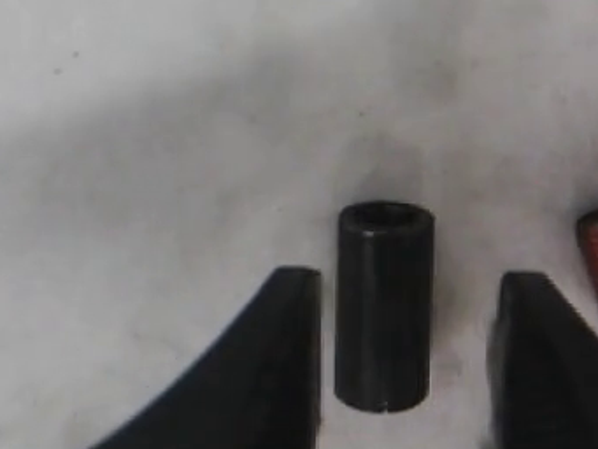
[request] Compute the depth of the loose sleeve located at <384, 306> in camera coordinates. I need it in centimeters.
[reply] 14.9 cm, roughly.
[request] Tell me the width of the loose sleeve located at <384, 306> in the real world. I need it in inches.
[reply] Something like 0.7 in.
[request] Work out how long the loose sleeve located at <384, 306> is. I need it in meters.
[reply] I'd say 0.037 m.
